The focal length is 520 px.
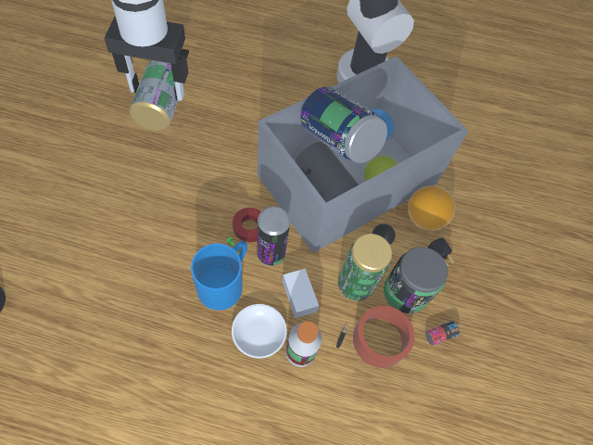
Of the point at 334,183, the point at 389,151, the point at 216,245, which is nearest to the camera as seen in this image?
the point at 216,245

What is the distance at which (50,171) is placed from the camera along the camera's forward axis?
39.16 inches

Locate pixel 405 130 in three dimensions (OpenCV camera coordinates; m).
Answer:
(0.216, -0.184, 1.043)

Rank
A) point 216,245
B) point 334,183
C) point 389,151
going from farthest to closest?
point 389,151 → point 334,183 → point 216,245

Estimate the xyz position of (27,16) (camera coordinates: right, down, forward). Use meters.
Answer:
(-0.636, -0.487, 1.182)

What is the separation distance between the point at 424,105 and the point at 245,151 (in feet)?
1.178

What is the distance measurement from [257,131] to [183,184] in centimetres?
19.6

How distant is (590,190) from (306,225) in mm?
597

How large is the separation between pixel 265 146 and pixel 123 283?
35.0 centimetres

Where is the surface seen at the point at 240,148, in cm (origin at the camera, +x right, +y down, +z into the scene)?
(-11.6, -15.1, 105.4)

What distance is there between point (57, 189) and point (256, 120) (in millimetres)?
423

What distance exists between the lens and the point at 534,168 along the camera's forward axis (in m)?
1.087

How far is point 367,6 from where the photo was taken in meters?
0.955

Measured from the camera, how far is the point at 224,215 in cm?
98.0

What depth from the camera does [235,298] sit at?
0.883 meters

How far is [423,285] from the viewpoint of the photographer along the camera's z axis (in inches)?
32.32

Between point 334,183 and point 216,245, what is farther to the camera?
point 334,183

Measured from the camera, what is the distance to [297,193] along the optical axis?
0.877 meters

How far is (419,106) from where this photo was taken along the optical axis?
970 mm

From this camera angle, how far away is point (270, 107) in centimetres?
111.0

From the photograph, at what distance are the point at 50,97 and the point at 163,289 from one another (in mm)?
516

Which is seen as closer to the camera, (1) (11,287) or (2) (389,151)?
(1) (11,287)

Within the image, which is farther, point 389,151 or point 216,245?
point 389,151
